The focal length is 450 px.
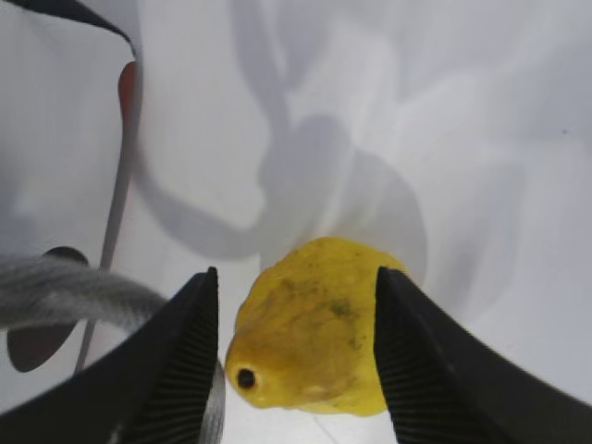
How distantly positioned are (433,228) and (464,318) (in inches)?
1.74

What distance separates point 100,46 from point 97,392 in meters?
0.157

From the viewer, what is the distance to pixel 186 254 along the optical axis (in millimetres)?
226

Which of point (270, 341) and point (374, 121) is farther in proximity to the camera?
point (374, 121)

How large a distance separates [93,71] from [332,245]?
0.387 feet

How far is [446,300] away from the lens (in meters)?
0.208

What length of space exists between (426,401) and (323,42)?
0.531ft

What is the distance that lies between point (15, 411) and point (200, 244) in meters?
0.162

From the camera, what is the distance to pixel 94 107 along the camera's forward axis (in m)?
0.183

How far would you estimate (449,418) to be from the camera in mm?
69

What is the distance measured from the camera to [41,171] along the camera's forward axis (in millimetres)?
160

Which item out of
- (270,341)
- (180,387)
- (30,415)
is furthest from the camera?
(270,341)

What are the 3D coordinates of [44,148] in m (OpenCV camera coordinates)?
(-0.089, -0.020, 0.160)

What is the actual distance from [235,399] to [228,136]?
0.437 ft

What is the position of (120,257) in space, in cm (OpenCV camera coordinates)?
(-9.0, 2.7, 23.1)

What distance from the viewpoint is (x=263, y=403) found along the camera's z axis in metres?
0.140

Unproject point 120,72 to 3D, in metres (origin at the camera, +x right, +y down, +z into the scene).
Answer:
(-0.076, -0.057, 0.196)

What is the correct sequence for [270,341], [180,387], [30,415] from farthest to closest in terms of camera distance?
[270,341] > [180,387] > [30,415]

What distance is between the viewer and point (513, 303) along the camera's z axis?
0.203 metres

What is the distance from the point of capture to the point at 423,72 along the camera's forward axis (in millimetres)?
196

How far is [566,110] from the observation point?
0.189 meters

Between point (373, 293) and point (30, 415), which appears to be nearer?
point (30, 415)

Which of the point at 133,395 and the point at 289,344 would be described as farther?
the point at 289,344
